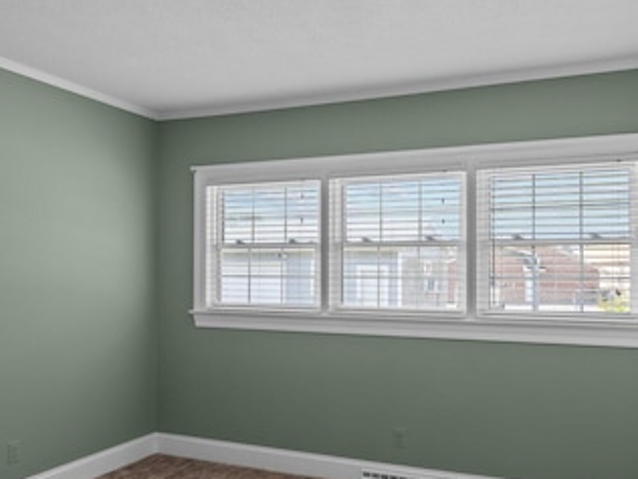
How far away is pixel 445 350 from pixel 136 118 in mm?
2854

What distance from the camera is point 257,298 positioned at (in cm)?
460

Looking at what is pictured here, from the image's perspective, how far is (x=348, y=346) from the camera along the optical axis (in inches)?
165

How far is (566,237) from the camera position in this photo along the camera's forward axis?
11.7ft

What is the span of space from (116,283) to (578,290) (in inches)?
124

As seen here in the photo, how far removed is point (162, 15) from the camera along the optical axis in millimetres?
3035

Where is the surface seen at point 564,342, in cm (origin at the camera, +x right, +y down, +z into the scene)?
(145, 61, 352)

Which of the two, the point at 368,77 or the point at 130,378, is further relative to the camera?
the point at 130,378

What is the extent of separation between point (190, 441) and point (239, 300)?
113cm

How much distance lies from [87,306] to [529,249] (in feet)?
9.67

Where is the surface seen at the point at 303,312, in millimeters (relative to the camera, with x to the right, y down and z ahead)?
(-100, 522, 4359)

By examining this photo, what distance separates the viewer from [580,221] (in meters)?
3.55

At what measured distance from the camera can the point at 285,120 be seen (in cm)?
451

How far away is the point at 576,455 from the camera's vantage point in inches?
137

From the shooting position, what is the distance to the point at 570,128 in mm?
3594

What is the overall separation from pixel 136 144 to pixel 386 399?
2.64 metres

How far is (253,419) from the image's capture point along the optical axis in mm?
4455

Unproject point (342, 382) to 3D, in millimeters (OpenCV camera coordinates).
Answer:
(165, 989, 4178)

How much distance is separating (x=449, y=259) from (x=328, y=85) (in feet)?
4.52

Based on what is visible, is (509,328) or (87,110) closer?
(509,328)

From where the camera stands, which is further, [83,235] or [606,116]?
[83,235]
